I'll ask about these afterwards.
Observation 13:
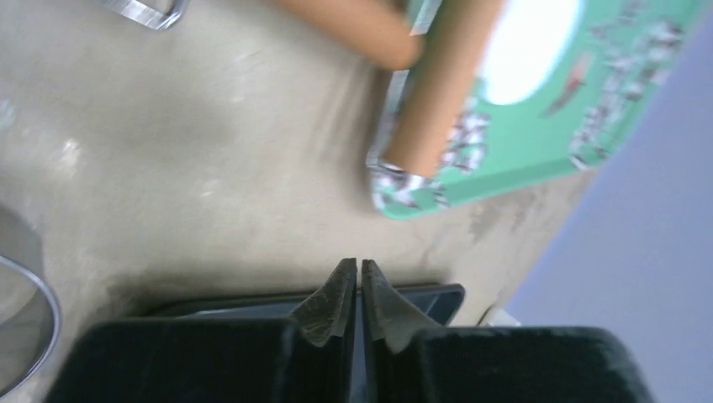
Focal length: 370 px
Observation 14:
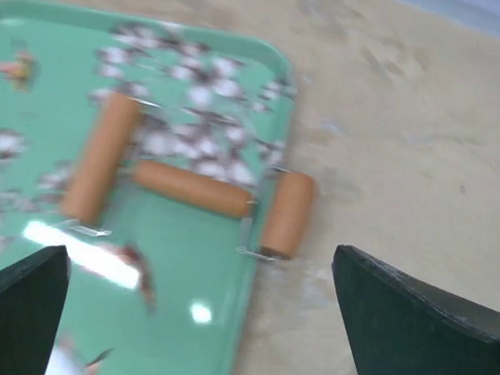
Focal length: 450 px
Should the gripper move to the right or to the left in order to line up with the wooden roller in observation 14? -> left
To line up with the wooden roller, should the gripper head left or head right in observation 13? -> right
